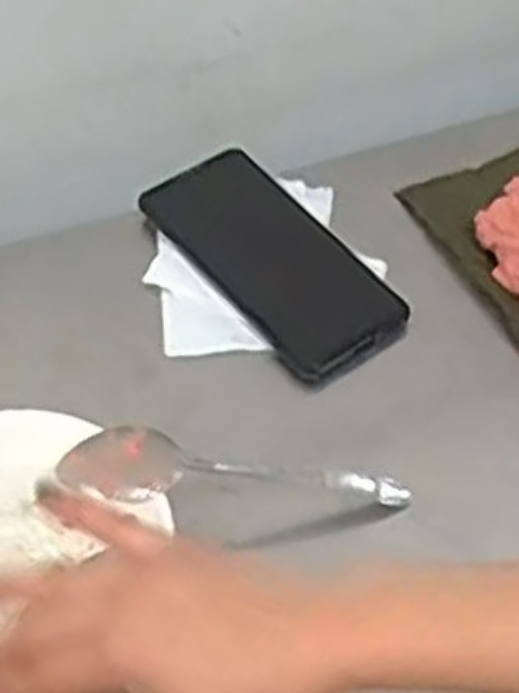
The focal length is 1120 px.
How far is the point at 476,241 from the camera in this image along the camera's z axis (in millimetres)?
665

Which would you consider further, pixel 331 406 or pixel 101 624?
pixel 331 406

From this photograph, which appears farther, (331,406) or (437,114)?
(437,114)

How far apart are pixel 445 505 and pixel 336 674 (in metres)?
0.210

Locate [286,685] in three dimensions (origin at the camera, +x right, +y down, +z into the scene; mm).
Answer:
(9, 114, 370)

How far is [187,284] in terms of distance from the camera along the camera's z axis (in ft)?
2.140

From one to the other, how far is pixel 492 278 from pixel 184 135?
0.221 meters

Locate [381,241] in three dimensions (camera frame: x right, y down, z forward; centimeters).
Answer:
(7.2, -6.1, 67.6)

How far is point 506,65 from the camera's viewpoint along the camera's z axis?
0.779m

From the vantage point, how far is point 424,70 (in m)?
0.756

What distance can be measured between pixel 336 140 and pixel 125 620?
18.05 inches

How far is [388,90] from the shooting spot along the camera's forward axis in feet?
2.485

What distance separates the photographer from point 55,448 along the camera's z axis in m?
0.543

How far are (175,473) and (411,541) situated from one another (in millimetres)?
126

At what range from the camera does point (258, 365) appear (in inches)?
24.51

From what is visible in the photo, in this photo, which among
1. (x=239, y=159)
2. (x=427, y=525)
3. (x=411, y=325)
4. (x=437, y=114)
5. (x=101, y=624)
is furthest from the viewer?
(x=437, y=114)

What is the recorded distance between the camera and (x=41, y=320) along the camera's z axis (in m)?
0.638

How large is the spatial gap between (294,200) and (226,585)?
1.127 ft

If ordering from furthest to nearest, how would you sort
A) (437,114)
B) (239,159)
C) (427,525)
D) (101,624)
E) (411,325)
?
1. (437,114)
2. (239,159)
3. (411,325)
4. (427,525)
5. (101,624)

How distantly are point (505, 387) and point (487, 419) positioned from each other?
0.024m

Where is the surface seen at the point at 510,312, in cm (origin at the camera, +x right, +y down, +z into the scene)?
(14.1, -1.9, 63.5)

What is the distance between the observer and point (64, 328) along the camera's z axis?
633mm

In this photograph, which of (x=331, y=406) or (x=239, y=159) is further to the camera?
(x=239, y=159)
